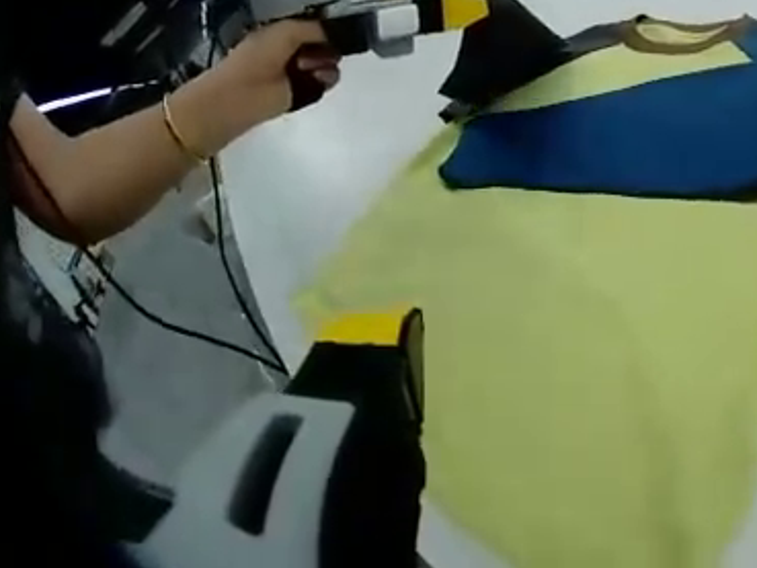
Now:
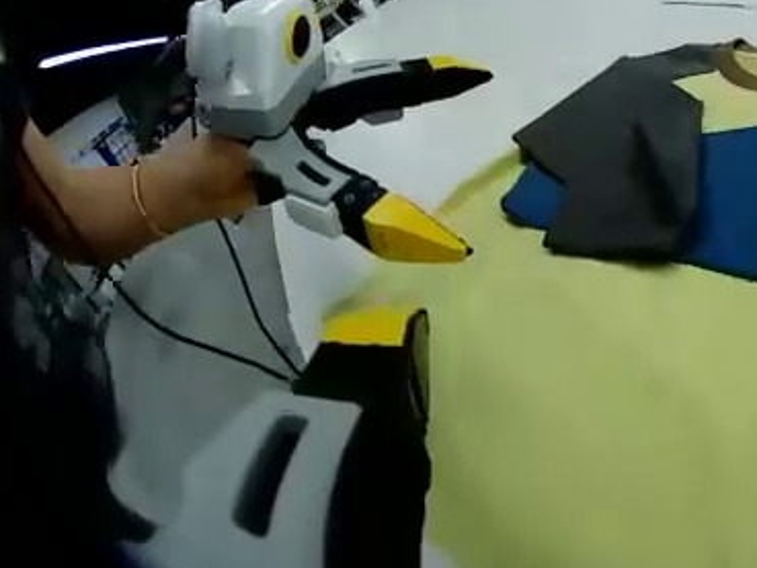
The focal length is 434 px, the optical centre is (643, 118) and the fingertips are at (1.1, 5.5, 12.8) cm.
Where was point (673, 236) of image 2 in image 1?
[591, 174]
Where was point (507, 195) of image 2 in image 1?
[444, 164]
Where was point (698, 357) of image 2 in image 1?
[617, 265]
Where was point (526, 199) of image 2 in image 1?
[460, 164]
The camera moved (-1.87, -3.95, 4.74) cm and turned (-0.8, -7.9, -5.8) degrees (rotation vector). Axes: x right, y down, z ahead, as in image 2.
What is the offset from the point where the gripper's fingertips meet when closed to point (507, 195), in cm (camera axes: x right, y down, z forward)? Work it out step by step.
Same point in image 1: (444, 164)
Lens distortion: significant, but it mostly cancels in the depth
Without the rotation = (444, 164) rotated by (0.8, 7.9, 5.8) degrees = (510, 139)
Parallax in y = 139 − 195 = -56 px
Pixels from centre = 139 − 118 = 21 px
Depth = (focal length × move down − pixels from centre × move ahead) ÷ parallax = (434 × (-3.95) − 21 × 4.74) ÷ (-56) = (-1714.3 − 99.54) ÷ (-56) = -1813.84 ÷ (-56) = 32.4 cm
Right of the camera ≈ -10.6 cm
Down from the camera ≈ 6.1 cm
From the fingertips = (right, down, depth) − fingertips = (-10.6, 6.1, 32.4) − (1.1, 5.5, 12.8) = (-11.7, 0.6, 19.6) cm
Is that point where the fingertips would close? no
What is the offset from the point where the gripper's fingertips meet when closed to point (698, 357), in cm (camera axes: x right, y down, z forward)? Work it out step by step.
Same point in image 1: (617, 265)
Lens distortion: too large to triangulate
Depth by eye ≈ 18.6 cm
Right of the camera ≈ 2.7 cm
Down from the camera ≈ 11.6 cm
From the fingertips = (right, down, depth) − fingertips = (2.7, 11.6, 18.6) − (1.1, 5.5, 12.8) = (1.6, 6.1, 5.8) cm
Is that point where the fingertips would close? no
